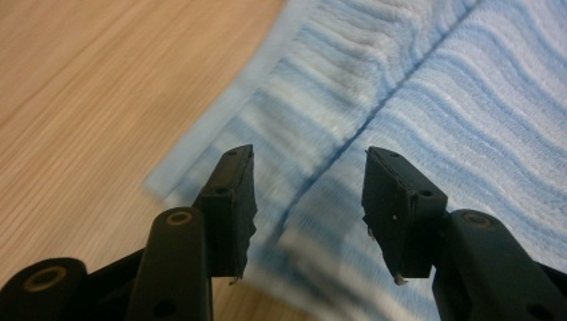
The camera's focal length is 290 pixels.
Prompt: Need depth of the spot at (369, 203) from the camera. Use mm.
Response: Somewhere near 97 millimeters.

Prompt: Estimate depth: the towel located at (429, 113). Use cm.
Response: 14.8 centimeters from the camera.

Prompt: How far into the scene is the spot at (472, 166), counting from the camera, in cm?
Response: Its depth is about 14.4 centimeters.

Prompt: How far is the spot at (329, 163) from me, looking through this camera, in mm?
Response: The spot at (329, 163) sits about 141 millimeters away.

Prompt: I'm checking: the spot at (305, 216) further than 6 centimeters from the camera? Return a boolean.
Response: True

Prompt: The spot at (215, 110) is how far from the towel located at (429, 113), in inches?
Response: approx 4.3 inches

